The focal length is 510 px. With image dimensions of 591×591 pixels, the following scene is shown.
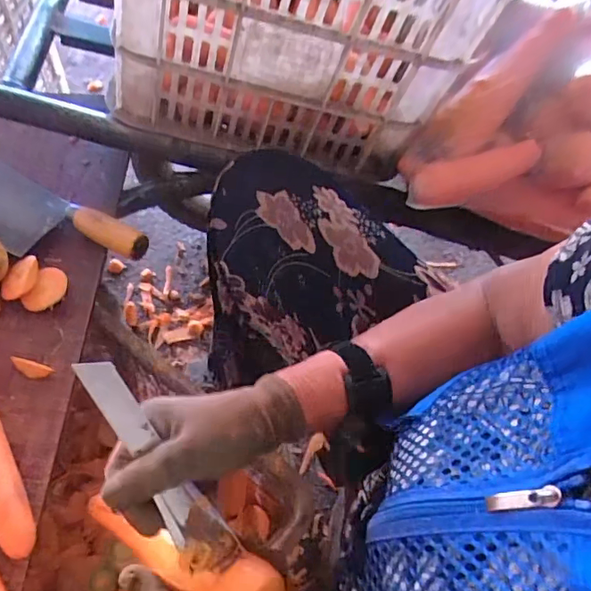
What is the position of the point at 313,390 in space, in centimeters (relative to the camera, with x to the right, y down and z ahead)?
(1.1, 6.9, 36.6)

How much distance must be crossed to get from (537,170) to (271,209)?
0.26 meters

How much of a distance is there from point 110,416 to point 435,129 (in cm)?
42.3

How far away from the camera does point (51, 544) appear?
0.49 meters

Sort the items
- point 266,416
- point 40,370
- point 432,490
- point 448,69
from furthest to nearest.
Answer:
point 448,69 > point 40,370 > point 266,416 > point 432,490

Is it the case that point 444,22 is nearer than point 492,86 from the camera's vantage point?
Yes

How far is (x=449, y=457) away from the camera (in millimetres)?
295

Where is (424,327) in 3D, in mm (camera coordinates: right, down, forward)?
(96, 26, 403)

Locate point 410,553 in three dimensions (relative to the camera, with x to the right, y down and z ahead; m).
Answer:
(0.062, 0.143, 0.281)

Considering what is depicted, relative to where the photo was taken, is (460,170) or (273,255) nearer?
(273,255)

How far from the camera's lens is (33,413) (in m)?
0.43

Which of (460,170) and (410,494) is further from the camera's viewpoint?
(460,170)

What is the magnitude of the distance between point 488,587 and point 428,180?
1.238 feet

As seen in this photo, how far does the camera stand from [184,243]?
0.98 metres

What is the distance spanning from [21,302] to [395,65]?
1.389 feet

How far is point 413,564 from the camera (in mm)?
278

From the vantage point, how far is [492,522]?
9.98 inches

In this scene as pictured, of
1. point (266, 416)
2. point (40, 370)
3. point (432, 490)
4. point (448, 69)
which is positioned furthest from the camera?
point (448, 69)

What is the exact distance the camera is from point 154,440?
320mm

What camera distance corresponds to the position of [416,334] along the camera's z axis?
1.316 feet

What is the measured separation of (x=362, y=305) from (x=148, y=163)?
0.30 metres

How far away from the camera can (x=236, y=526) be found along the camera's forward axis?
54.9 cm

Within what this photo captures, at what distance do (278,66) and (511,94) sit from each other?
229 millimetres
